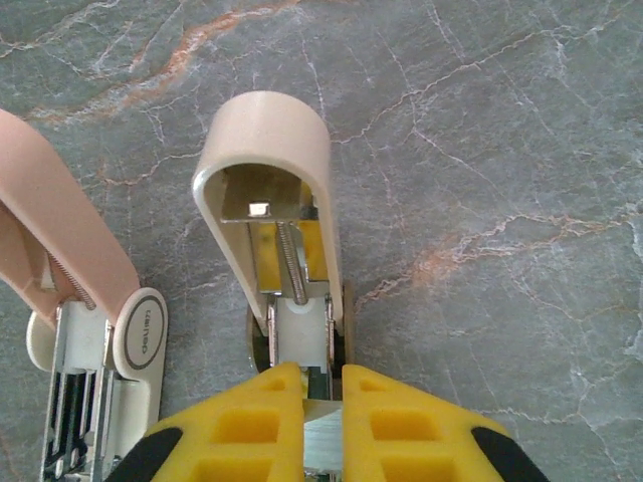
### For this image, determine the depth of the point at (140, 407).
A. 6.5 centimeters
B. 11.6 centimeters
B.

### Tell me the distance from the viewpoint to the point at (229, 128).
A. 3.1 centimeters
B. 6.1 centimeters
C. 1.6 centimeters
B.

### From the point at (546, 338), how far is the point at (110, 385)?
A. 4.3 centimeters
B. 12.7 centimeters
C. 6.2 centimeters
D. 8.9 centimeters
B.

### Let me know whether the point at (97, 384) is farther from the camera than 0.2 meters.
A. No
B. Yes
A.

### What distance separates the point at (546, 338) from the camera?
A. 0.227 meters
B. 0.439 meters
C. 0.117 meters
C.

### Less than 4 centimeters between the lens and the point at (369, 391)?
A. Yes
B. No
B.

